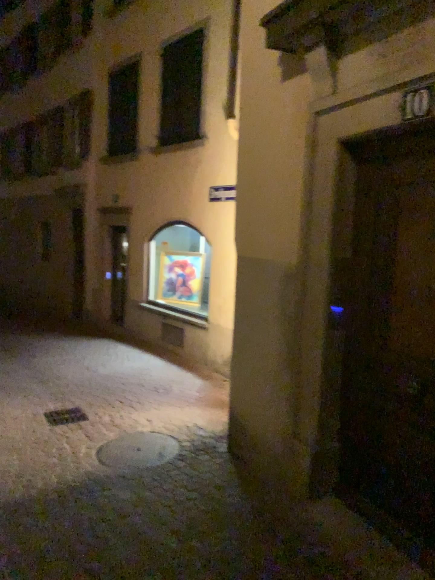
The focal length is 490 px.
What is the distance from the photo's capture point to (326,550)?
2768 millimetres

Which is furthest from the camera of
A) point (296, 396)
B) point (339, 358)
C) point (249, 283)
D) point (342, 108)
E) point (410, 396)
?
point (249, 283)

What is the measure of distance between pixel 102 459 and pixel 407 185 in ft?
10.2

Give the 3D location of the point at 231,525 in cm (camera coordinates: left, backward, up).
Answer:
(-9, -301, -149)

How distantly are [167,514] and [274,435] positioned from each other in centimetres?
95

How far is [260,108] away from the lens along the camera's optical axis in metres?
3.78

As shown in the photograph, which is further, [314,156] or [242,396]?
[242,396]

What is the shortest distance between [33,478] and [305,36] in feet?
11.8

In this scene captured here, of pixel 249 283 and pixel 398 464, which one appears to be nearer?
pixel 398 464

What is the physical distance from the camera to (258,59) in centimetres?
381

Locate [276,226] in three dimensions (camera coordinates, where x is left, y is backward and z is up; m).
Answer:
(-0.45, -3.69, 0.43)

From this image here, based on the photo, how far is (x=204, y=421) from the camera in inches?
193

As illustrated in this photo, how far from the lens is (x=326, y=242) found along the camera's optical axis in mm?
3027

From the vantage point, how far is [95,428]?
469cm

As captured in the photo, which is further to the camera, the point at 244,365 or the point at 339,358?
the point at 244,365

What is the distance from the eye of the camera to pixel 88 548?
2.77m

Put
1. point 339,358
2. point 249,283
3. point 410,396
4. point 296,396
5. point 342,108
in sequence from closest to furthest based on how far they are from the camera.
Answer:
point 410,396 → point 342,108 → point 339,358 → point 296,396 → point 249,283

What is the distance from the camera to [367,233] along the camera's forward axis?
2969mm

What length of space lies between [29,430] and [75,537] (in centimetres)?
196

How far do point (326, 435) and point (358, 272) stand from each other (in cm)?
109

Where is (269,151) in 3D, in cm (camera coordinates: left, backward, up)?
(-41, -373, 101)

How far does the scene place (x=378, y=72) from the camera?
264 cm

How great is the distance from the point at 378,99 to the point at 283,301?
4.72ft
